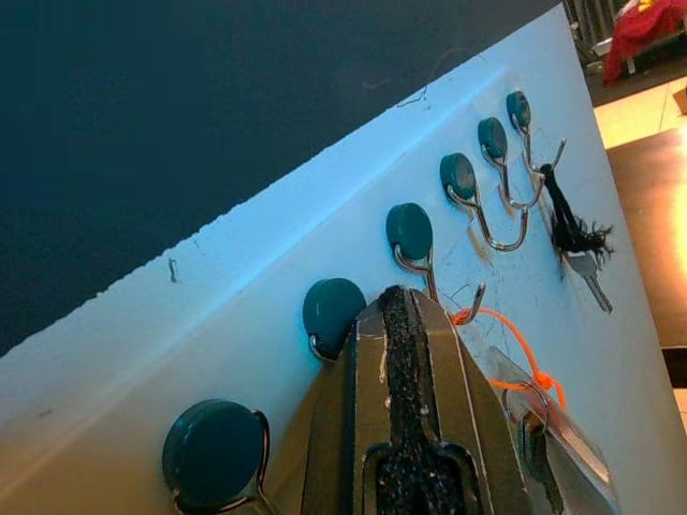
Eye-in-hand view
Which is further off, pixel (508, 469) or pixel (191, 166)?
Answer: Pixel (191, 166) is deeper.
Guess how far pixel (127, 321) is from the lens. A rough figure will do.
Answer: It's roughly 8 centimetres from the lens.
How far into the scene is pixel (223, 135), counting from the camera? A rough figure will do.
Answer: Somewhere near 10 centimetres.
